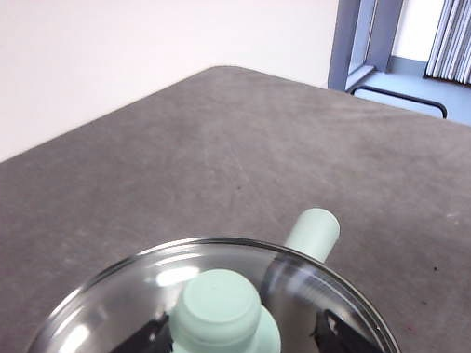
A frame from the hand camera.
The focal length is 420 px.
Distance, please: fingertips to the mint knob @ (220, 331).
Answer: 0.03 metres
